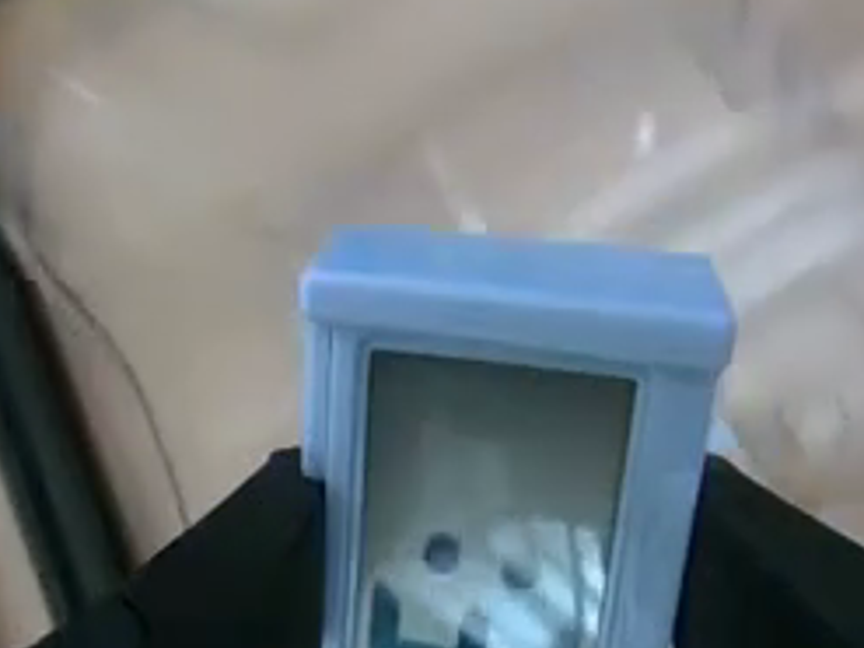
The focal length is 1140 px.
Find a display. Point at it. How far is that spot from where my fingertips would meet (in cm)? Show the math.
Where the fingertips would meet: at (489, 503), depth ≈ 11.0 cm
Display: at (494, 436), depth ≈ 9.7 cm
Ahead = object depth - fingertip depth = 9.7 - 11.0 = -1.3 cm
Right of the fingertips ≈ -0.1 cm
Down from the fingertips ≈ -0.8 cm
Total distance = √(ahead² + right² + down²) = √((-1.3)² + (-0.1)² + (-0.8)²) = 1.5 cm
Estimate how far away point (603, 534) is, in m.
0.098
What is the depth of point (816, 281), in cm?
27.4
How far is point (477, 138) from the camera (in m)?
0.303
